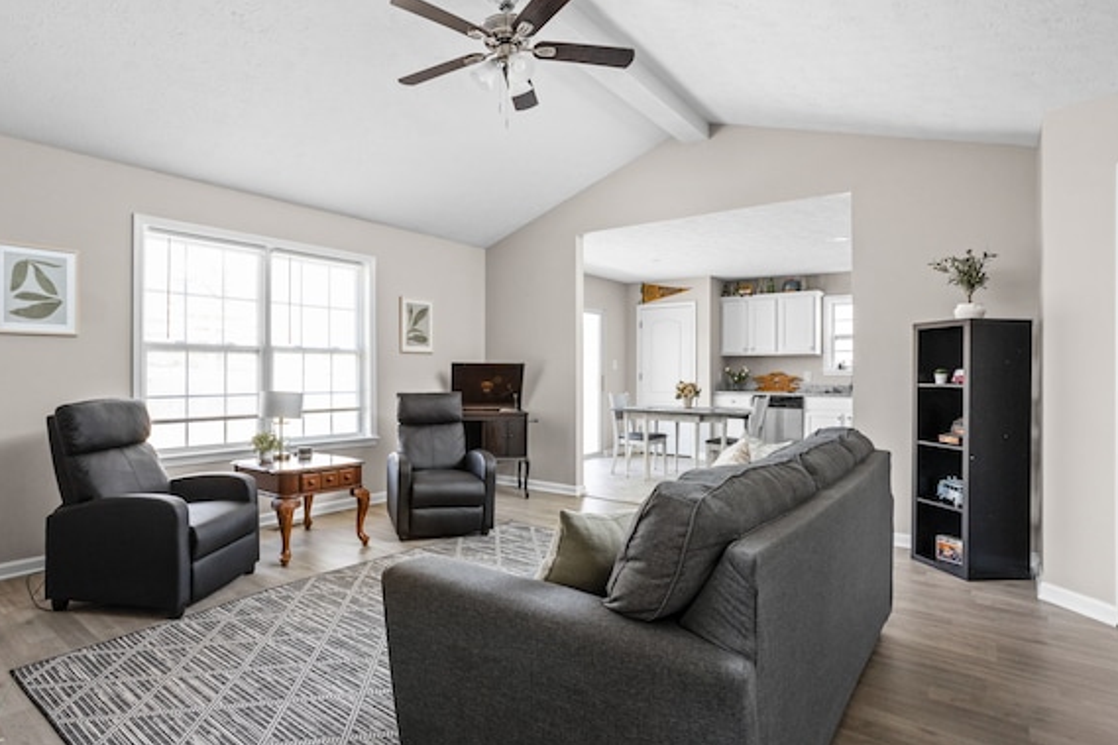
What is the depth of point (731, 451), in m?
3.06
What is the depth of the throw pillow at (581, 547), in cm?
195.1
